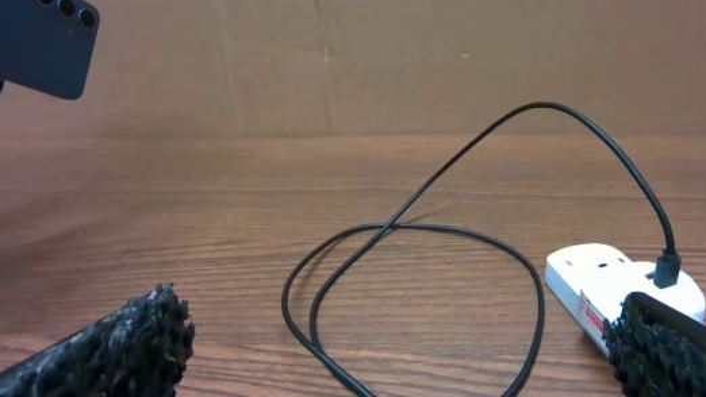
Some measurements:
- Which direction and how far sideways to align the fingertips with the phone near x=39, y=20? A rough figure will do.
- 10 inches left
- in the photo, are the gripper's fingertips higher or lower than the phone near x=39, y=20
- lower
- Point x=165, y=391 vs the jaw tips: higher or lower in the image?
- lower
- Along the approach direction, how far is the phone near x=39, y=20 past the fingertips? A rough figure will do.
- 9 inches
